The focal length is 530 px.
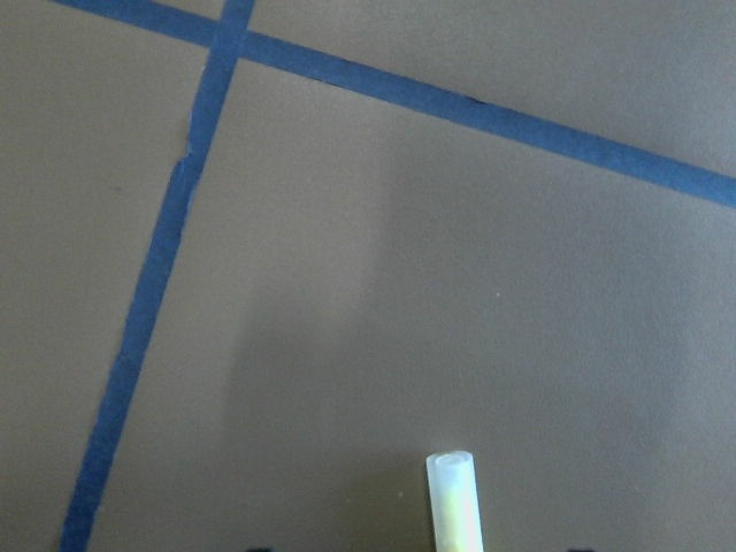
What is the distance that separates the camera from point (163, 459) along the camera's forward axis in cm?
18.1

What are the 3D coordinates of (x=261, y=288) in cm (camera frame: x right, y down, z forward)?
(-3.7, 0.5, 18.4)

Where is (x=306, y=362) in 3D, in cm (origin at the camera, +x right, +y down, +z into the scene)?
(-2.2, 3.1, 18.3)

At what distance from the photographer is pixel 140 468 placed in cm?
18.1

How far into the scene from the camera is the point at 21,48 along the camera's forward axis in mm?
184

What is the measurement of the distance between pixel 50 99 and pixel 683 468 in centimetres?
25.5

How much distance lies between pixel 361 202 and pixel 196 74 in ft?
0.239

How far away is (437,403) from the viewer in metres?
0.184

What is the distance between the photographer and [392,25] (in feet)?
0.614

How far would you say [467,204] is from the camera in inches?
7.33

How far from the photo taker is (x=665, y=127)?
0.619 feet

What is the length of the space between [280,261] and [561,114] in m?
0.112

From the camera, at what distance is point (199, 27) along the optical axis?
0.607 ft

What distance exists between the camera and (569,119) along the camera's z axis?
188mm

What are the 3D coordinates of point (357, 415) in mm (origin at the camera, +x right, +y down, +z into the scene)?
(-4, 49, 183)

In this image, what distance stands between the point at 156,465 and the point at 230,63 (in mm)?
141

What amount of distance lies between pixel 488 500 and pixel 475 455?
0.053 ft

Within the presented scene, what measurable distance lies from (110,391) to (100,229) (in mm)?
56
